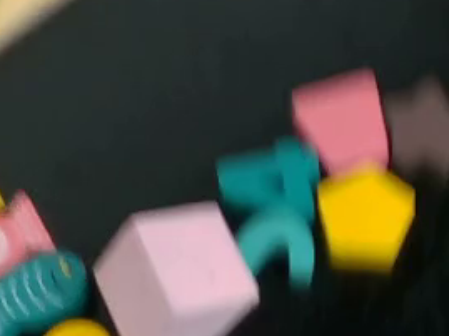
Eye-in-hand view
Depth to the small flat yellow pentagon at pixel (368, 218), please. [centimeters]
Roughly 35.7 centimeters from the viewpoint.
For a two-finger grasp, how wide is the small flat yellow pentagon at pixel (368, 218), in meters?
Around 0.033 meters across.
